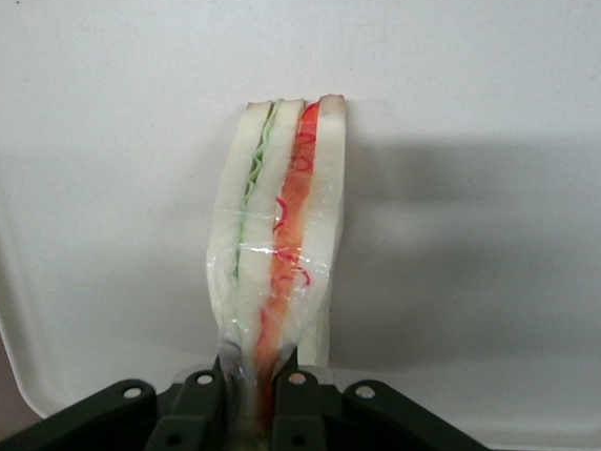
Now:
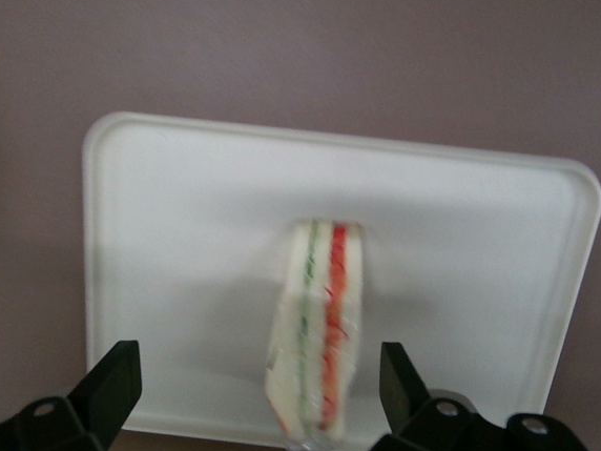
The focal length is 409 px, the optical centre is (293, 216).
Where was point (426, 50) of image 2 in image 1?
out of view
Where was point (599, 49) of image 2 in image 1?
out of view
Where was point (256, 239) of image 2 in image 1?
[193, 147]
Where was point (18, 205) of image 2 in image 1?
out of view
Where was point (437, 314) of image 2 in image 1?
[485, 227]
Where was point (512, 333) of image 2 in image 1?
out of view
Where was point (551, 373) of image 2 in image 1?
out of view
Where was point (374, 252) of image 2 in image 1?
[371, 141]
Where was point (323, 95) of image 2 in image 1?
out of view
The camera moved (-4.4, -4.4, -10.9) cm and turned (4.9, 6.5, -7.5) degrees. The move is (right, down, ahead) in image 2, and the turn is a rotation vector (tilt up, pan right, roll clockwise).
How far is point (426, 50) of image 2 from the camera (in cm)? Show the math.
Match in image 1: out of view, so can't triangulate
Depth by eye ≈ 28.3 cm
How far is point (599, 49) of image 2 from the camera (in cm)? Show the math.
Match in image 1: out of view, so can't triangulate
Depth by eye ≈ 27.9 cm
